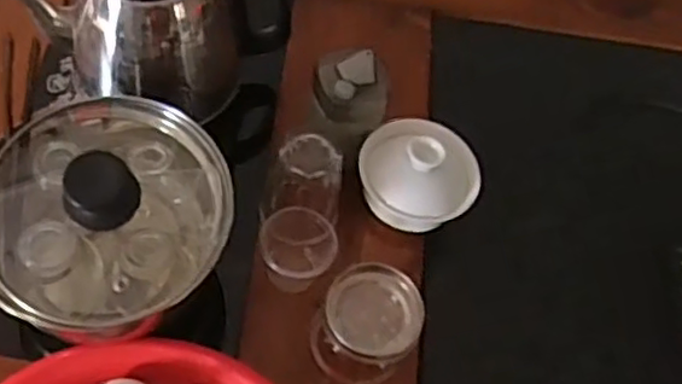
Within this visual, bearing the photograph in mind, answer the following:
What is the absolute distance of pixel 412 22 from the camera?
701 millimetres

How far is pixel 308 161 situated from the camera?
541 millimetres

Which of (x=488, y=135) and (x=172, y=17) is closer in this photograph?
(x=172, y=17)

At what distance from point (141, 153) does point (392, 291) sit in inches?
7.36

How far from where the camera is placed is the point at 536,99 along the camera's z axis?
653 mm

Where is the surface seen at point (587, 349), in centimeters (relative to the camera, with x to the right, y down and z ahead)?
(17.1, 11.1, 57.8)

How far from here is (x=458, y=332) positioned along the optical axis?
1.868 feet

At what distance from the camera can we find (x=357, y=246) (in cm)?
59.9

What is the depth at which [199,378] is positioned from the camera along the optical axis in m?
0.504

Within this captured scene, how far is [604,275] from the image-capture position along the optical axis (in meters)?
0.598

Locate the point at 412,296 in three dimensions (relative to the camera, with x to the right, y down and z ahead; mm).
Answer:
(44, 66, 508)

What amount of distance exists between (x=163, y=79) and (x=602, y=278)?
350 millimetres

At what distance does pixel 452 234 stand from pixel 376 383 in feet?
0.424

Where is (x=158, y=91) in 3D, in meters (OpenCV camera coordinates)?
(-0.133, -0.073, 0.562)

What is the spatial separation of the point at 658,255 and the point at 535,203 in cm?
9.8

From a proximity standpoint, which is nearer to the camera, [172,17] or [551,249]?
[172,17]

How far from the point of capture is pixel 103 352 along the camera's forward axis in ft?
1.633

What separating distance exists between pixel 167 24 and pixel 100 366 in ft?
0.777

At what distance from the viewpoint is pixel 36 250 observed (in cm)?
47.7

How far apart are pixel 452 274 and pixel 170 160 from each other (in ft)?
0.728
